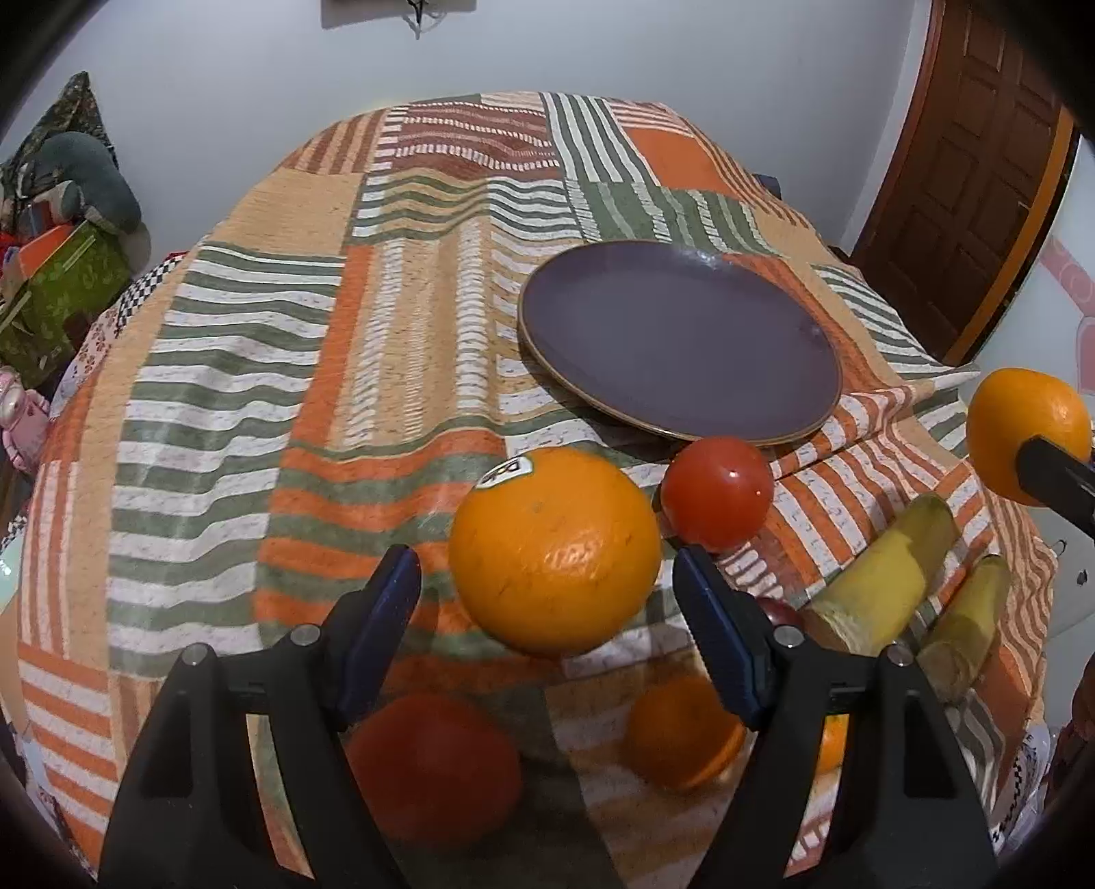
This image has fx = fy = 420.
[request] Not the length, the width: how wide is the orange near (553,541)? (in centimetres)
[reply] 6.1
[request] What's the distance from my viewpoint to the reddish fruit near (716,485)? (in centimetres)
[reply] 14.2
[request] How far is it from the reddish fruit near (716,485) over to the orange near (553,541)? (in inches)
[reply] 2.7
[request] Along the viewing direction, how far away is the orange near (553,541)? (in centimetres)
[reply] 11.1
